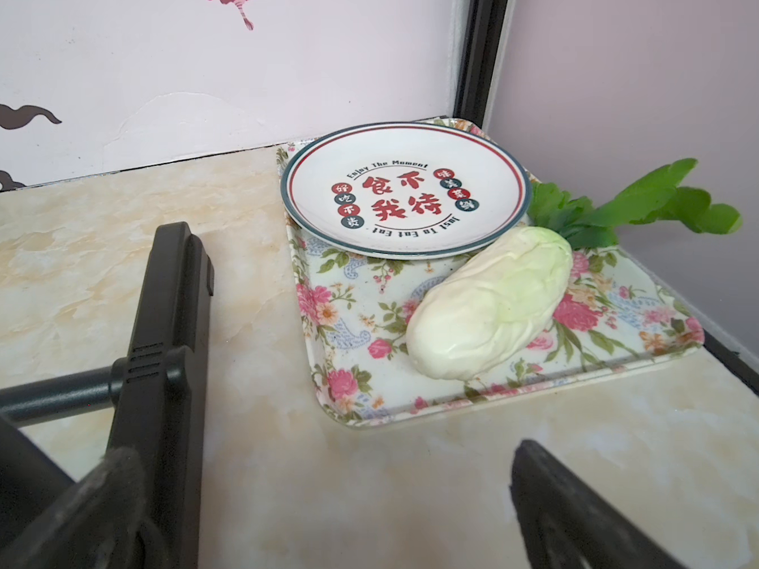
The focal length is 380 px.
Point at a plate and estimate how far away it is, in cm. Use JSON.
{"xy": [394, 189], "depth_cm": 36.3}
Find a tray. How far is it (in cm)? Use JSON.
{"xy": [620, 326], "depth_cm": 24.3}
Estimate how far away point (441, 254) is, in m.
0.271
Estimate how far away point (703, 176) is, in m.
0.279
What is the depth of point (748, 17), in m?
0.240
